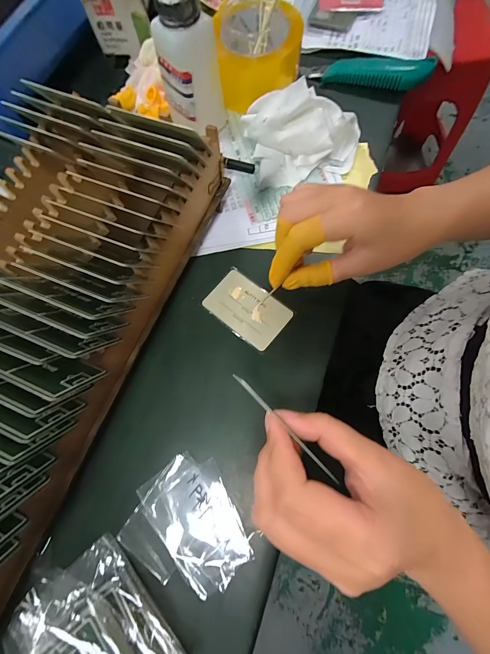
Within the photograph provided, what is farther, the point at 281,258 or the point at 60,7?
the point at 60,7

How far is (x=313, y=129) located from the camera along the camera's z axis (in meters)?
0.337

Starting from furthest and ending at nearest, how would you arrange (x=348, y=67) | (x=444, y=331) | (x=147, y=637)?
(x=348, y=67), (x=444, y=331), (x=147, y=637)

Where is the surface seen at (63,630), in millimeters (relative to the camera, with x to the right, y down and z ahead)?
(-125, 210, 178)

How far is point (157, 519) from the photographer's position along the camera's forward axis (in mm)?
240

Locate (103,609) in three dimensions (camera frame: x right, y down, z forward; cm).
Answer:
(-10.5, 20.9, 19.2)

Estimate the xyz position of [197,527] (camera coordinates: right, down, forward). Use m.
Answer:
(-0.042, 0.176, 0.236)

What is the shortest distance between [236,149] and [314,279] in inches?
9.10

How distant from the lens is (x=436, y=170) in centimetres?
110.0

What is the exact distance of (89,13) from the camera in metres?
0.377

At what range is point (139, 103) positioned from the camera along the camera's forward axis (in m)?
0.391

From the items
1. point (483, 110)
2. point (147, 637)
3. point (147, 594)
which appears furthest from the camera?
point (483, 110)

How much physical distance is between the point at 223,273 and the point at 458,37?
0.980 metres

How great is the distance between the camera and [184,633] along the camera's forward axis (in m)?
0.213

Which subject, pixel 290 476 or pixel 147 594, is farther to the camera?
pixel 147 594

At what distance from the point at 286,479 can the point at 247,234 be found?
26.8 cm

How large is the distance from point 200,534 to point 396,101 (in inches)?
21.05

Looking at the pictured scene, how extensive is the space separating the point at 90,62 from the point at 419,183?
3.613 ft

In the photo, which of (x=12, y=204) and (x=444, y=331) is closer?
(x=12, y=204)

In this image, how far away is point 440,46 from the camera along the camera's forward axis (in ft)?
1.406

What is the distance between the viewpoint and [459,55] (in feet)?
2.655

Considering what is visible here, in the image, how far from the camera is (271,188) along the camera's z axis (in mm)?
354

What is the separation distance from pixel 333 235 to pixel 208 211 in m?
0.158
